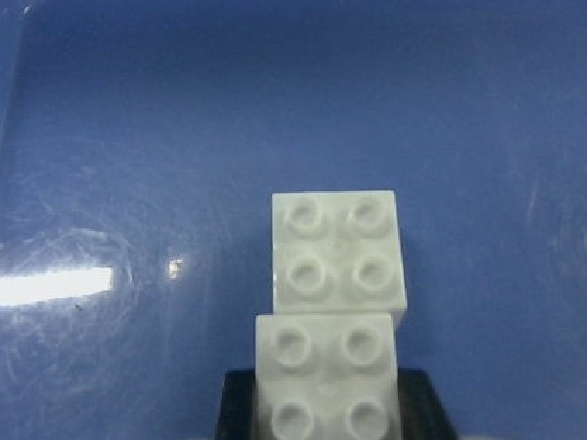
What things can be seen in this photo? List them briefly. Two white studded blocks, dark gripper fingers
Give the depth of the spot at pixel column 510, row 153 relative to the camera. Looks like 7.9 inches.
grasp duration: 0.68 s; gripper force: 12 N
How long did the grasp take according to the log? The grasp took 0.68 s.
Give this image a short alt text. Robot gripper at toy bricks
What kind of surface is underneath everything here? A scratched, shiny blue surface
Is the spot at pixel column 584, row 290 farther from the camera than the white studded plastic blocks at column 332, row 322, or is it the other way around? That would be the spot at pixel column 584, row 290.
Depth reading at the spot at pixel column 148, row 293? About 7.1 inches.
